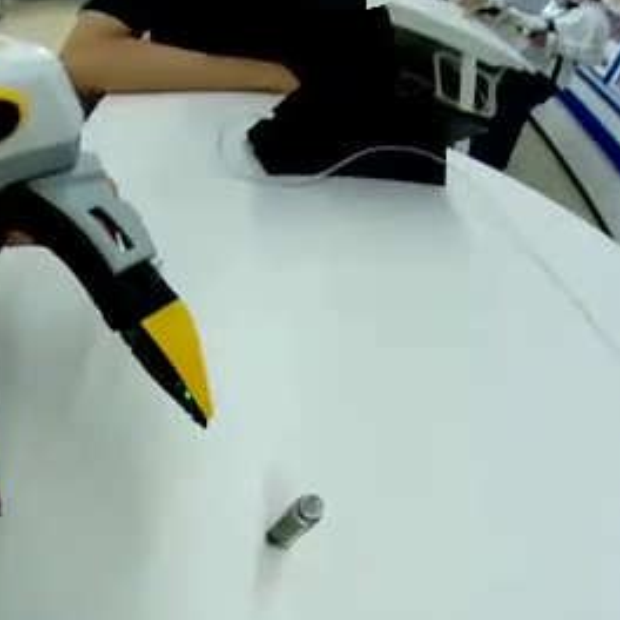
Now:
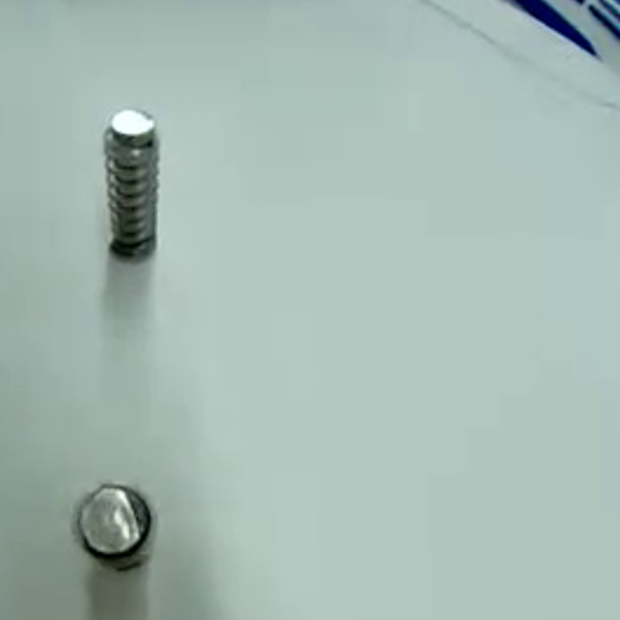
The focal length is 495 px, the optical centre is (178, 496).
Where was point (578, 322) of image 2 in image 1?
[550, 610]
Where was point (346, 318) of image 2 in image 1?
[389, 608]
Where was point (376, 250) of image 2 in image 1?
[423, 560]
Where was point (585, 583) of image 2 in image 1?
out of view
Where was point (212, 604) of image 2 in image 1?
out of view
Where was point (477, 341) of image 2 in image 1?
out of view
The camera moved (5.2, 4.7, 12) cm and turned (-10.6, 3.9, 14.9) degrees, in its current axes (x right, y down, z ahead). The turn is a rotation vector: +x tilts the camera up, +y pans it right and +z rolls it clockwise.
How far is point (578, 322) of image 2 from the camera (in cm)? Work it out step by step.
Same point in image 1: (550, 610)
Lens distortion: too large to triangulate
Depth by eye ≈ 17.3 cm
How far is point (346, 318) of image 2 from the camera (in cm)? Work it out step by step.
Same point in image 1: (389, 608)
Lens distortion: too large to triangulate
Depth by eye ≈ 15.9 cm
